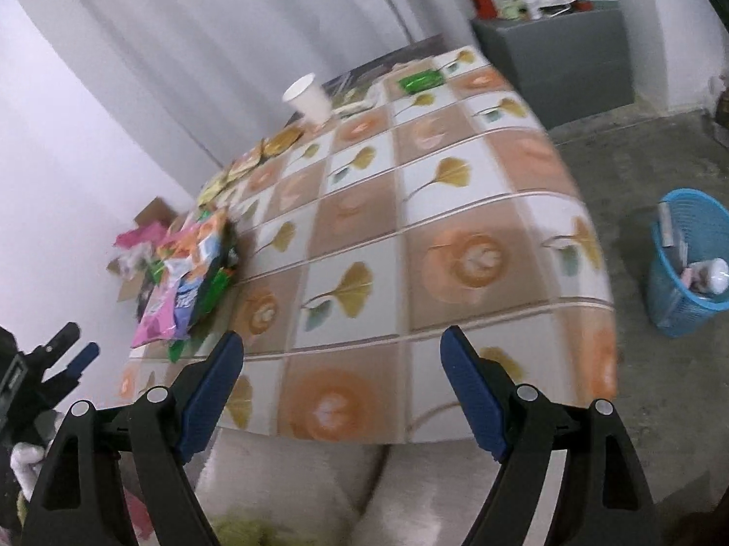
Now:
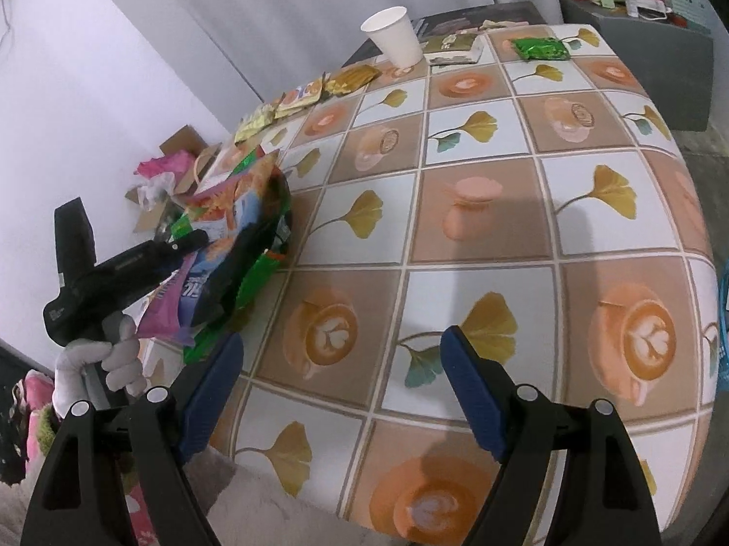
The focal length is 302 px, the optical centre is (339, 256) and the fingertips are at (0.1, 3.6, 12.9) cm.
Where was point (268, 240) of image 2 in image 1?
[223, 264]
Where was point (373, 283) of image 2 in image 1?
[287, 277]
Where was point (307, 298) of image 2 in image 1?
[249, 297]
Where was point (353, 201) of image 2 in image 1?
[278, 230]
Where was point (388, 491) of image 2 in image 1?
[301, 404]
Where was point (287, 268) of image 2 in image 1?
[237, 283]
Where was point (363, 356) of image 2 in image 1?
[281, 321]
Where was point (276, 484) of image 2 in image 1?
[233, 426]
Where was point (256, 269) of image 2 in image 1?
[216, 283]
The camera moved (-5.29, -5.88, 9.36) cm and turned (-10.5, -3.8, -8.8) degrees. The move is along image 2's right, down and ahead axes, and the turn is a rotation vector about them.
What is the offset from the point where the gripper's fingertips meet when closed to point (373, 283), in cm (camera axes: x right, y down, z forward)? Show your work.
In image 1: (287, 277)
Lens distortion: small
Without the rotation = (287, 277) rotated by (10.5, 3.8, 8.8) degrees = (309, 215)
Parallax in y = 215 - 283 = -68 px
Pixels from centre = 215 - 256 = -41 px
Depth = (focal length × move down - pixels from centre × move ahead) / parallax = (302 × (-5.88) - (-41) × 9.36) / (-68) = (-1775.76 - (-383.76)) / (-68) = -1392 / (-68) = 20.5 cm
Right of the camera = (x - centre x) × depth / focal length = (373 - 339) × 20.5 / 302 = 2.3 cm
Down from the camera = (y - centre y) × depth / focal length = (283 - 256) × 20.5 / 302 = 1.8 cm
From the fingertips = (right, down, depth) - fingertips = (2.3, 1.8, 20.5) - (0.1, 3.6, 12.9) = (2.2, -1.8, 7.6) cm
Between the fingers? no
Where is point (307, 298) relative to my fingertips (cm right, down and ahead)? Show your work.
In image 1: (249, 297)
Lens distortion: small
Without the rotation = (249, 297) rotated by (10.5, 3.8, 8.8) degrees = (270, 229)
Parallax in y = 229 - 298 = -69 px
Pixels from centre = 229 - 256 = -27 px
Depth = (focal length × move down - pixels from centre × move ahead) / parallax = (302 × (-5.88) - (-27) × 9.36) / (-69) = (-1775.76 - (-252.72)) / (-69) = -1523.04 / (-69) = 22.1 cm
Right of the camera = (x - centre x) × depth / focal length = (307 - 339) × 22.1 / 302 = -2.3 cm
Down from the camera = (y - centre y) × depth / focal length = (298 - 256) × 22.1 / 302 = 3.1 cm
From the fingertips = (right, down, depth) - fingertips = (-2.3, 3.1, 22.1) - (0.1, 3.6, 12.9) = (-2.4, -0.5, 9.2) cm
Between the fingers? no
